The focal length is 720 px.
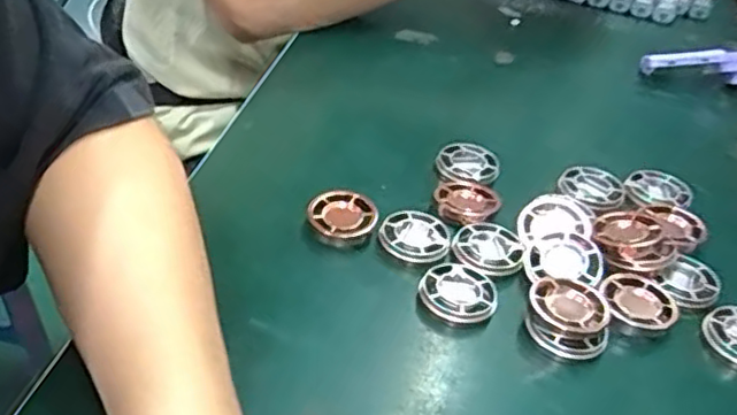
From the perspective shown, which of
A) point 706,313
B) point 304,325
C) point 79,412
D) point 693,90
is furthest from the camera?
point 693,90

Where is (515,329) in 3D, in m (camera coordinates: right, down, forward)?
(0.075, 0.064, 0.380)

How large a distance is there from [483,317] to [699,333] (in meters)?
0.12

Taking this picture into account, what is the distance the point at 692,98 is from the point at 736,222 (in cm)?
18.1

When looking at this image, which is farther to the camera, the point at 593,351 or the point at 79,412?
the point at 593,351

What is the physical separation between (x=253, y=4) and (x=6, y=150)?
327mm

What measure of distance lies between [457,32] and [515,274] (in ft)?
1.06

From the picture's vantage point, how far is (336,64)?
2.010ft

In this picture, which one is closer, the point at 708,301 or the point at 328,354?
the point at 328,354

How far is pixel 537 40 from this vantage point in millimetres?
688

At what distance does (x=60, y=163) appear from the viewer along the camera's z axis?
0.31m

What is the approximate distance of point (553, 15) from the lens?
29.14 inches

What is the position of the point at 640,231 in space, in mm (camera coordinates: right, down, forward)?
(152, 15, 430)

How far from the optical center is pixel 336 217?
41.9 cm

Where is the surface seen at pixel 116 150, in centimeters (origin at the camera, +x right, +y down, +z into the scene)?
(-11.7, -2.6, 32.5)

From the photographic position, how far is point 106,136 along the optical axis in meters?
0.32

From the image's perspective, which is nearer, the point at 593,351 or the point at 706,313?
the point at 593,351

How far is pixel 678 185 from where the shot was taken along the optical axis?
0.49 meters

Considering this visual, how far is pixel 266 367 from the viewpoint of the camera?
0.33 m

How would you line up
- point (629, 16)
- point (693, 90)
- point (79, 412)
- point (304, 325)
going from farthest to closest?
point (629, 16) > point (693, 90) > point (304, 325) > point (79, 412)

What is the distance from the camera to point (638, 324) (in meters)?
0.39

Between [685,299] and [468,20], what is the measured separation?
1.211 ft

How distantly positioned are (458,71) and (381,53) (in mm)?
66
